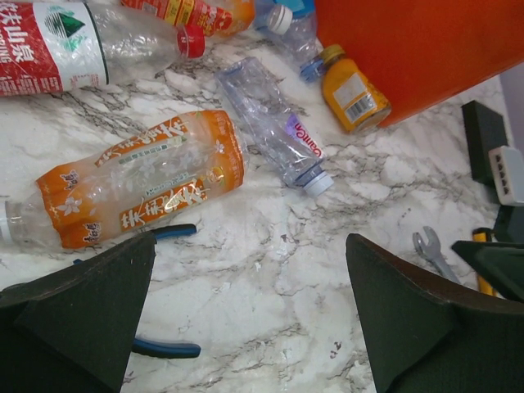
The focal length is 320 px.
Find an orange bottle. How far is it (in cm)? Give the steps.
Location: (359, 106)
Edge pixels: (330, 106), (364, 75)
Size in the image = sqrt((364 - 330)^2 + (106 - 75)^2) = 46 px
Actual size ≈ 5.7 cm
Depth = focal length * actual size / size in the image = 320 * 5.7 / 46 = 39.7 cm
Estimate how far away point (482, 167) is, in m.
0.57
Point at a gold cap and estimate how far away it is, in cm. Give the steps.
Location: (333, 51)
Edge pixels: (321, 58), (342, 47)
Size in the image = sqrt((342 - 321)^2 + (58 - 47)^2) = 24 px
Actual size ≈ 3.1 cm
Depth = focal length * actual size / size in the image = 320 * 3.1 / 24 = 41.3 cm
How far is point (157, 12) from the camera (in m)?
0.32
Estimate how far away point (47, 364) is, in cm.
7.6
